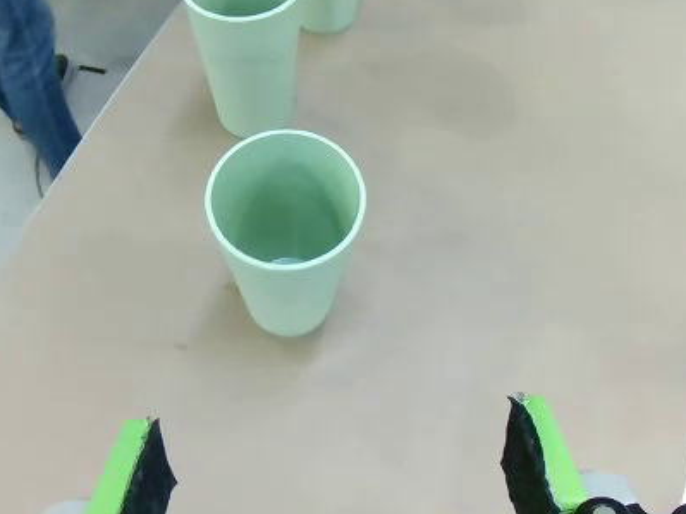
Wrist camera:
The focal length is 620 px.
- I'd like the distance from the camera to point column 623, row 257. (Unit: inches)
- ~20.5 in.
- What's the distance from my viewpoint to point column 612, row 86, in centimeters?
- ~59.8 cm.
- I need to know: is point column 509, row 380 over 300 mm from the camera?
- Yes.
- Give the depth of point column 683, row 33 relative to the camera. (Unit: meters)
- ~0.646 m.
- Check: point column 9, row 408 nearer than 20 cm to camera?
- No.
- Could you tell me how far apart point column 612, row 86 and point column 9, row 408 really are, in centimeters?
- ~64.2 cm.
